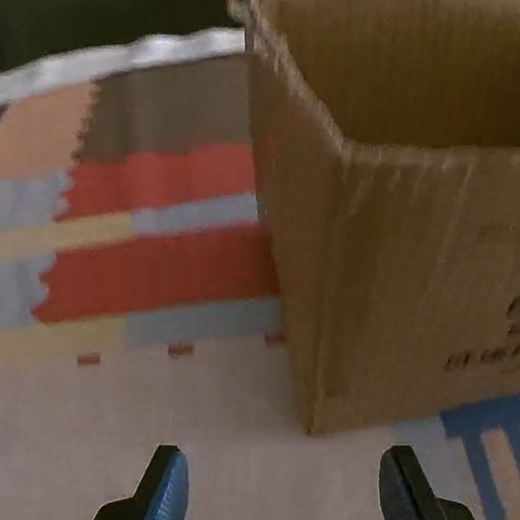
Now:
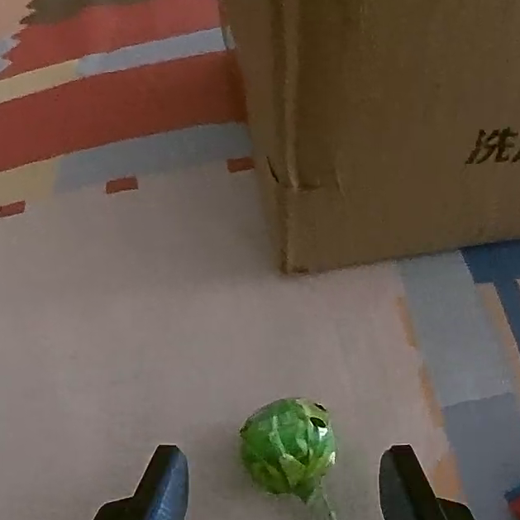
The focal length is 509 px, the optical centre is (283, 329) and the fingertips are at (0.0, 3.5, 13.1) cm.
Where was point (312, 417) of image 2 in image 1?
out of view
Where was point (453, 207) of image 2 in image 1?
[433, 391]
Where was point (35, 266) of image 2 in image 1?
[113, 413]
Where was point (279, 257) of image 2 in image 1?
[305, 424]
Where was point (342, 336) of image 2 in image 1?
[350, 481]
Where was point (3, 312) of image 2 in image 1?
[89, 448]
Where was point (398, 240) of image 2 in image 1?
[393, 413]
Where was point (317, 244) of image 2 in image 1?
[334, 420]
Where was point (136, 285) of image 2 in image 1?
[197, 437]
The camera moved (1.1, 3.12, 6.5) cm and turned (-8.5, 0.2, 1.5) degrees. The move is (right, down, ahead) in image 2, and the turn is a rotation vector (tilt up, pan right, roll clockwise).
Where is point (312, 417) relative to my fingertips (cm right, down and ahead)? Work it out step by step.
Match in image 1: out of view, so can't triangulate
Estimated depth: about 12.3 cm
Right of the camera = (x - centre x) * depth / focal length = (312 - 283) * 12.3 / 509 = 0.7 cm
Down from the camera = (y - centre y) * depth / focal length = (417 - 329) * 12.3 / 509 = 2.1 cm
From the fingertips = (right, down, depth) - fingertips = (0.7, 2.1, 12.3) - (0.0, 3.5, 13.1) = (0.7, -1.4, -0.8) cm
Between the fingers? maybe
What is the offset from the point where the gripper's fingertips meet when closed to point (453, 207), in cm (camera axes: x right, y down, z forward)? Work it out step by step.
Match in image 1: (433, 391)
Lens distortion: too large to triangulate
Estimated depth: about 14.5 cm
Right of the camera: about 5.1 cm
Down from the camera: about -3.7 cm
From the fingertips = (right, down, depth) - fingertips = (5.1, -3.7, 14.5) - (0.0, 3.5, 13.1) = (5.1, -7.2, 1.4) cm
Between the fingers? no
